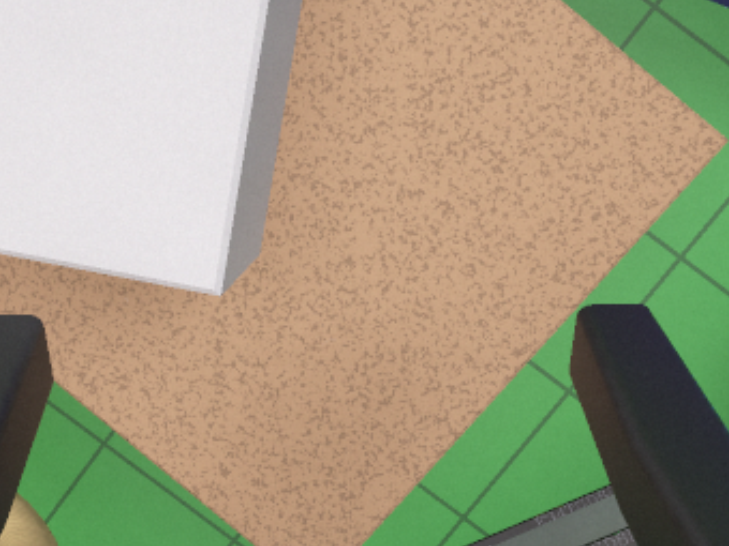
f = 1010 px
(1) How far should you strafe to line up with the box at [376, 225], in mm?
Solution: right: 11 mm
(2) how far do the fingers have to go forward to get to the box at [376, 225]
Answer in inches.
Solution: about 1.9 in
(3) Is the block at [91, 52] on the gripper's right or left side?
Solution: left
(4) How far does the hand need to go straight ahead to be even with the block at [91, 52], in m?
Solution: about 0.029 m
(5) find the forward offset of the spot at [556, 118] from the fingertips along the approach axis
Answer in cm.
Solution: about 5.2 cm
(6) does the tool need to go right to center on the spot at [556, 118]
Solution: yep
